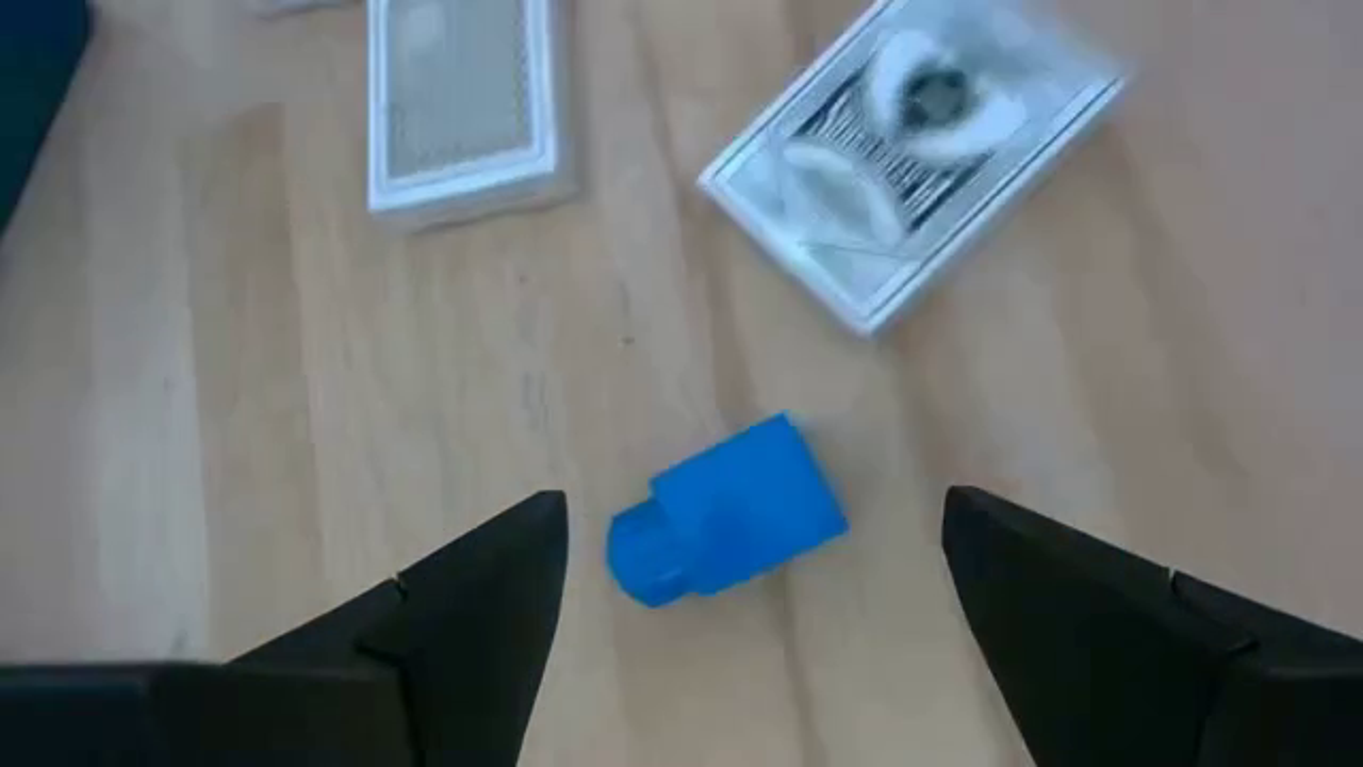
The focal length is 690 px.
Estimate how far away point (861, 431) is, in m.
0.192
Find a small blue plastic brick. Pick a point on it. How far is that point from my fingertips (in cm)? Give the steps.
Where the fingertips would meet: pixel (751, 511), depth ≈ 11.0 cm
Small blue plastic brick: pixel (740, 510), depth ≈ 16.4 cm
Ahead = object depth − fingertip depth = 16.4 − 11.0 = 5.4 cm
Right of the fingertips ≈ 0.2 cm
Down from the fingertips ≈ 0.9 cm
Distance = √(ahead² + right² + down²) = √(5.4² + 0.2² + 0.9²) = 5.5 cm
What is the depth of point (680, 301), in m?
0.210
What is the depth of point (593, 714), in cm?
19.6
